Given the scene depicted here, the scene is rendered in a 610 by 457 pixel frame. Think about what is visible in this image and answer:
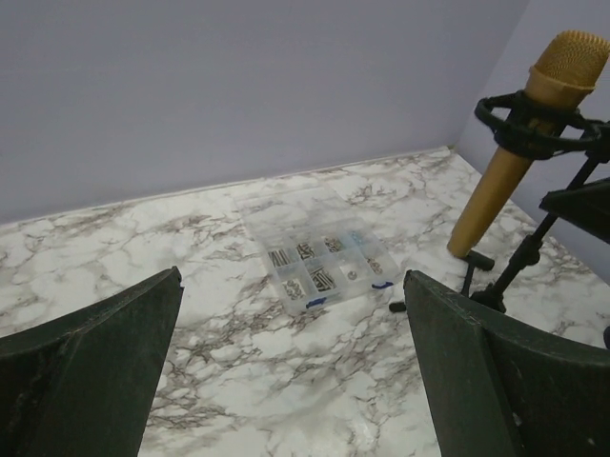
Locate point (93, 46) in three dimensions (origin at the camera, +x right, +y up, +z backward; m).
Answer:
(-0.285, 0.249, -0.492)

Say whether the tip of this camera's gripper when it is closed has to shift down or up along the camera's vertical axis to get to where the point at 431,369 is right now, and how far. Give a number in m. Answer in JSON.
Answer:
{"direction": "down", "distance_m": 0.025}

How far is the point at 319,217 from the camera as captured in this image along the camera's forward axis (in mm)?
721

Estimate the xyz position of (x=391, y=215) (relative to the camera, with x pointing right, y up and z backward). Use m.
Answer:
(0.170, 0.036, -0.759)

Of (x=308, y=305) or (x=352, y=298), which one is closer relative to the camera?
(x=308, y=305)

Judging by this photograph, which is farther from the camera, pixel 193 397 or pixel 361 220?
pixel 361 220

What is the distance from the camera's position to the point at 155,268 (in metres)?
0.583

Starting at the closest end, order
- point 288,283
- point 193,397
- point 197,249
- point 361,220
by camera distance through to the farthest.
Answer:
point 193,397
point 288,283
point 197,249
point 361,220

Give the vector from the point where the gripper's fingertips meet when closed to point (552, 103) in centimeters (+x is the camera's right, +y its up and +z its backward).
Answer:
(20.4, 12.4, -14.9)

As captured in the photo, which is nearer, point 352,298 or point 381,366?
point 381,366

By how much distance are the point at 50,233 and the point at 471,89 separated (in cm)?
92.3

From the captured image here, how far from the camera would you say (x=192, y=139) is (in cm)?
65.4

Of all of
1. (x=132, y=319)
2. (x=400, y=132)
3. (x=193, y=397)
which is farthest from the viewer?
(x=400, y=132)

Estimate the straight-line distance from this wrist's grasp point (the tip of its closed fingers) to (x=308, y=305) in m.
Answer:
0.404

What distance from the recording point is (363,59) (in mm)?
692

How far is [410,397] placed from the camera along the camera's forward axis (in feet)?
1.649

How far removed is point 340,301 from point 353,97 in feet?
1.350

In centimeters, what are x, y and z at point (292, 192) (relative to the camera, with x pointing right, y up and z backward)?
(-3.1, 8.2, -76.2)

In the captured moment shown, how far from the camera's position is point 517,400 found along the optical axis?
70 mm

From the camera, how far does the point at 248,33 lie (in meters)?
0.568

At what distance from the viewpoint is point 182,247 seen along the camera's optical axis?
622 mm

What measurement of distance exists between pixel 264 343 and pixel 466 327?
1.524 feet

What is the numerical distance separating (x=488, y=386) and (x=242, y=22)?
602 mm

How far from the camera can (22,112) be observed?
51.0 centimetres

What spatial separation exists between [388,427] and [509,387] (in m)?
0.458

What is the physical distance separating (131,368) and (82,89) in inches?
21.54

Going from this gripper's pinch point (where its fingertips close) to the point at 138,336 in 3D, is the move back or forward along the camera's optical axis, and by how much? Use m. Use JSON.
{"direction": "back", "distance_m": 0.035}
